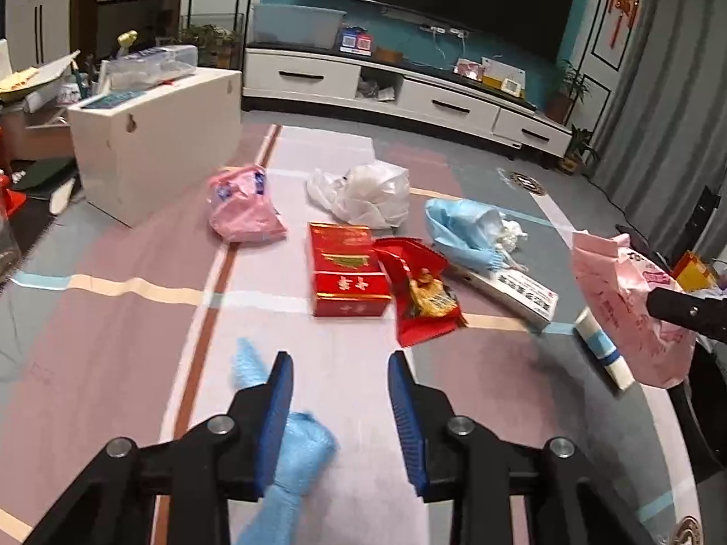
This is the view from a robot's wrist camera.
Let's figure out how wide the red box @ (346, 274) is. 0.053 metres.
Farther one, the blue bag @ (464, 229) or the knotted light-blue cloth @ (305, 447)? The blue bag.
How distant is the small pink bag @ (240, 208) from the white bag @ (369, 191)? 0.118 metres.
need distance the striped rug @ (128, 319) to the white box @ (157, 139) 0.170 metres.
